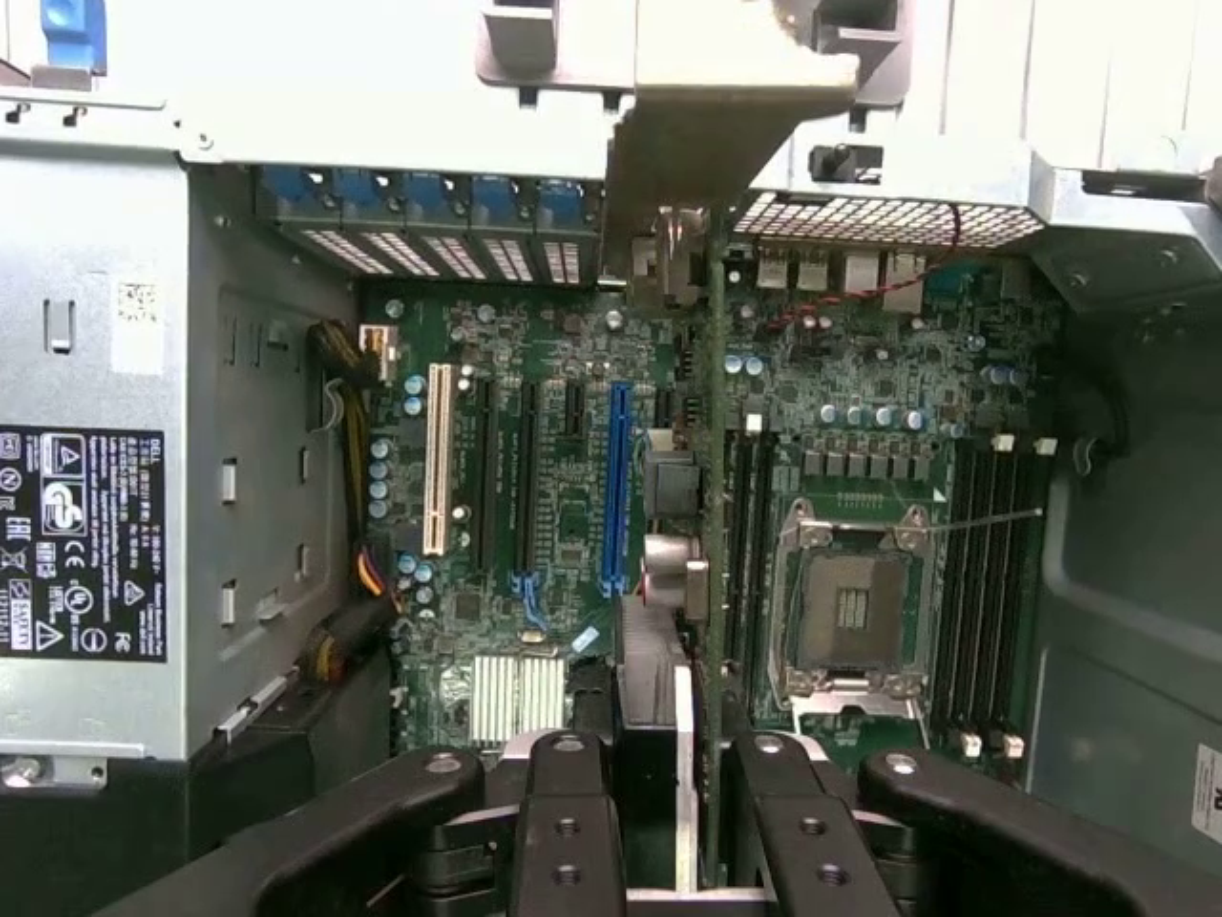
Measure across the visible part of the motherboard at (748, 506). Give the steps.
Physical span ≈ 28.3 cm
Opposite edges: (368, 496), (1036, 514)
Apparent span = √((1036 − 368)² + (514 − 496)²) = 668 px
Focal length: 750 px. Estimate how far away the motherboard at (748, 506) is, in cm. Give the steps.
Depth = focal length × physical span ÷ apparent span = 750 × 28.3 ÷ 668 = 31.8 cm
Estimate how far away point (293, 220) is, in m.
0.236
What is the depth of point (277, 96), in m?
0.191
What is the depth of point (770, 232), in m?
0.308
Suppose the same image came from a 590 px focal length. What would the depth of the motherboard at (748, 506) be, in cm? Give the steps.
Depth = focal length × physical span ÷ apparent span = 590 × 28.3 ÷ 668 = 25.0 cm
